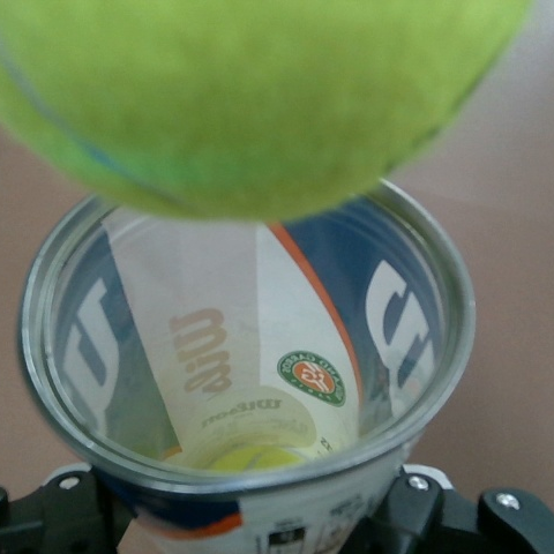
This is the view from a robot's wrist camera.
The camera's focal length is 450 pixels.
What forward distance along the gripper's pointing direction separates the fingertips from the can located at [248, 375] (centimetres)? 3.9cm in the pointing direction.
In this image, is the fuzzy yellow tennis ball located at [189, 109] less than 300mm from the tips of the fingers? yes
